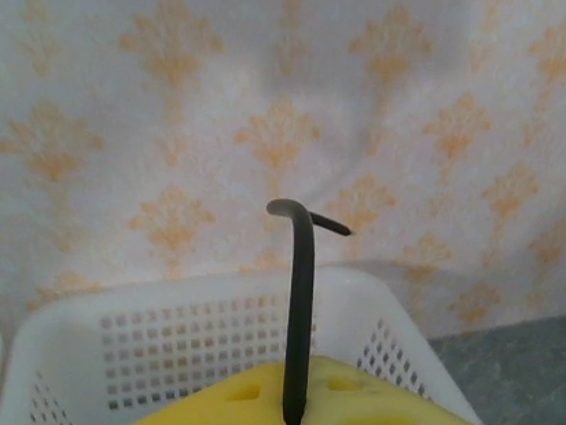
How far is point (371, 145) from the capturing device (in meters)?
0.39

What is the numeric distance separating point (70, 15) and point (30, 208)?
126mm

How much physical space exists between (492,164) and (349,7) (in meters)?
0.19

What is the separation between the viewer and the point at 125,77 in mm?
317

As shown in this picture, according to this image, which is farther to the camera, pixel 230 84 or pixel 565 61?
pixel 565 61

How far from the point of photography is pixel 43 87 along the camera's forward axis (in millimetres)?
307

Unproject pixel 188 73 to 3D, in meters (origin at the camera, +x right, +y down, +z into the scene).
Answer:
(-0.057, -0.084, 0.326)

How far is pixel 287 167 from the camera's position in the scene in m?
0.38

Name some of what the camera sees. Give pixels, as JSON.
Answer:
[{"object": "thin black cable", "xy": [300, 311]}]

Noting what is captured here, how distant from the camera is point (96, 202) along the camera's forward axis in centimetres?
35.7

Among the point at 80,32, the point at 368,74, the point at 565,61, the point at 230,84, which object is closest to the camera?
the point at 80,32

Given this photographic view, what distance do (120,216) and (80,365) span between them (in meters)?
0.11

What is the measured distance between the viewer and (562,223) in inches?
19.64

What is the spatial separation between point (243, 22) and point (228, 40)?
14mm

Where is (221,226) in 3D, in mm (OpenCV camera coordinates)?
(-44, 10, 395)

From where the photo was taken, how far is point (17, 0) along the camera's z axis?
279 mm

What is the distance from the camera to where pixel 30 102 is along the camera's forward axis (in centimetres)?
31.0

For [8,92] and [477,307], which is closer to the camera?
[8,92]
